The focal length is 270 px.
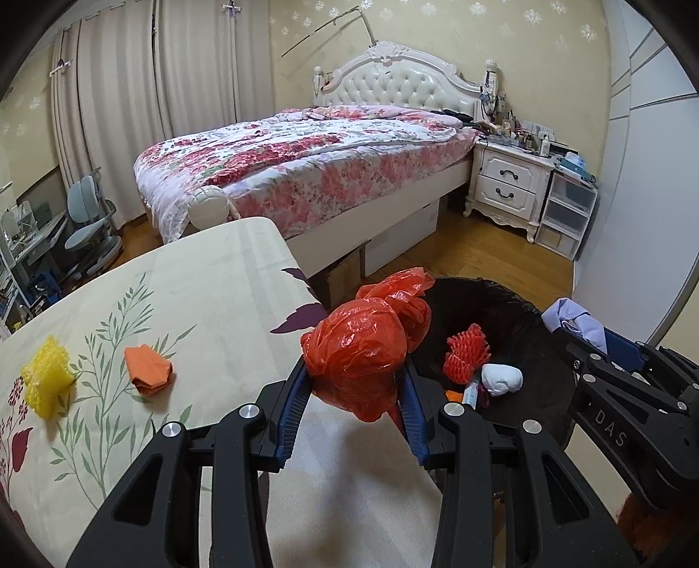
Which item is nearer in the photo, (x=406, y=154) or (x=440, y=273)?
(x=406, y=154)

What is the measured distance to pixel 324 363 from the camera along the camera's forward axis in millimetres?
96

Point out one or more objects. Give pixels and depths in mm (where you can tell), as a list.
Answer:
- white wad (503, 379): 285 mm
- crumpled red plastic bag (363, 350): 93 mm
- floral cover (306, 162): 667 mm
- white nightstand (511, 184): 1357 mm
- yellow foam net (46, 382)
- bin (516, 315): 309 mm

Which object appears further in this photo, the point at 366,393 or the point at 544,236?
the point at 544,236

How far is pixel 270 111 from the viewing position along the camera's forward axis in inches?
101.04

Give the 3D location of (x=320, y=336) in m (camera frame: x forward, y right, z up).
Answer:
(0.103, -0.012, -0.017)

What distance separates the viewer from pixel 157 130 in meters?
1.737

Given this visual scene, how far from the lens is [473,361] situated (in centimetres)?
32.0

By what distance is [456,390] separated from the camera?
13.02 inches

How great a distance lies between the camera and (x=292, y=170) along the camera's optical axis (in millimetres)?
635

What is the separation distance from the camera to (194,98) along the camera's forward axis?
1829mm

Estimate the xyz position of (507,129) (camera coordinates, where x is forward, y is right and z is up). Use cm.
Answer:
(136.6, 108.6, 113.8)

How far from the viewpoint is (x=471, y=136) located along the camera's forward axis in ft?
4.363

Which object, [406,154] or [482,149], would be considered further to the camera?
[482,149]

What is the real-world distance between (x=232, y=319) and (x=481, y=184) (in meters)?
1.772

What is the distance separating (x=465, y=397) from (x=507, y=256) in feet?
4.435

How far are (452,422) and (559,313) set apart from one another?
0.453ft

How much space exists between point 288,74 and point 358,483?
3666mm
